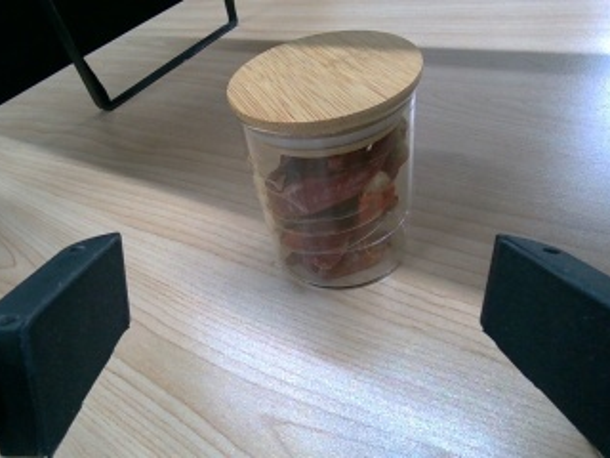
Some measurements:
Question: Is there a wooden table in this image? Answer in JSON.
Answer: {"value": true}

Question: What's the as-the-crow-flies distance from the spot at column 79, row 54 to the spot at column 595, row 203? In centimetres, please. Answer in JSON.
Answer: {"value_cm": 34.9}

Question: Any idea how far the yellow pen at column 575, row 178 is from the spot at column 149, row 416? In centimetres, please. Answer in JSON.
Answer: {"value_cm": null}

